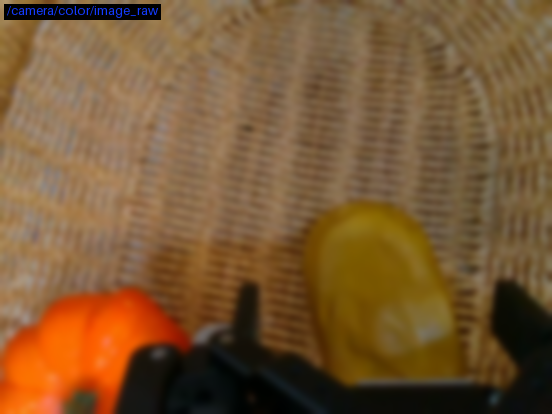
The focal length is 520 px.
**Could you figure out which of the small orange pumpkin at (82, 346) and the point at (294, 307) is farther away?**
point at (294, 307)

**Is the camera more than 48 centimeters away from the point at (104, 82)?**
nope

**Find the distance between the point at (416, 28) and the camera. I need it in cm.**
25.7

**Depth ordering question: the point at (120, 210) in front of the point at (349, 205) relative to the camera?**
nope

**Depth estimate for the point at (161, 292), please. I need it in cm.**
24.5

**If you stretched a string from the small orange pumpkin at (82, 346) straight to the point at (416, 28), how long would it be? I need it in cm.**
20.7

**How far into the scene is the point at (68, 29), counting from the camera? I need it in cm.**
23.9

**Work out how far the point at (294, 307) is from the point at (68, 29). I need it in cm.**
16.3

